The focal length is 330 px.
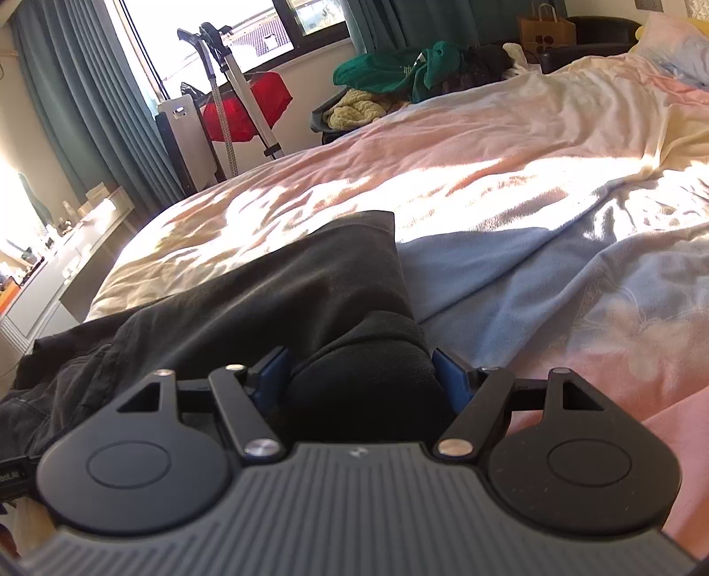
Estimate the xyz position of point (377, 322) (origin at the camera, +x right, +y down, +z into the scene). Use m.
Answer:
(0.007, 0.022, 0.154)

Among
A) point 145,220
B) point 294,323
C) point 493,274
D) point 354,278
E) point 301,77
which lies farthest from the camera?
point 145,220

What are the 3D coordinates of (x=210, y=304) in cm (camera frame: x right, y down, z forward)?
(-11.6, 2.2, 23.4)

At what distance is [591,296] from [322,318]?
0.574 ft

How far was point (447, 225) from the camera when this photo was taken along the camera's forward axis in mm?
306

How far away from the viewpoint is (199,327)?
22.1 centimetres

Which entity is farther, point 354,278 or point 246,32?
point 246,32

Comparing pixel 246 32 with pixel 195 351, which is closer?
pixel 195 351

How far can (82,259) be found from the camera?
1106mm

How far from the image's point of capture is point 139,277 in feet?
1.508

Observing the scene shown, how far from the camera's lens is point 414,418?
12.2cm

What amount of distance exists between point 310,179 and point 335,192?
7.6cm

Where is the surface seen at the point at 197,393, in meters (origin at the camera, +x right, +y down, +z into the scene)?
(-0.047, 0.034, 0.083)

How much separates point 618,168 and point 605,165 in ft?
0.060

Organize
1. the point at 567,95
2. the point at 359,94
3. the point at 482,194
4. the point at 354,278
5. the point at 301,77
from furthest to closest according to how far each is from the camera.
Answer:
the point at 301,77
the point at 359,94
the point at 567,95
the point at 482,194
the point at 354,278

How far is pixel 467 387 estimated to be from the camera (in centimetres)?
9.6

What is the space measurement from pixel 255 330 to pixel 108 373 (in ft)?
0.532

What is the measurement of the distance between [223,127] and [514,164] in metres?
1.043

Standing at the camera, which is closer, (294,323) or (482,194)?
(294,323)

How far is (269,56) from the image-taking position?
4.882 ft

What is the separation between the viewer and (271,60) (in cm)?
145.1

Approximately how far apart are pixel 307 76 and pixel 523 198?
1563mm

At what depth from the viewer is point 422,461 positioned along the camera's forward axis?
5.3 centimetres
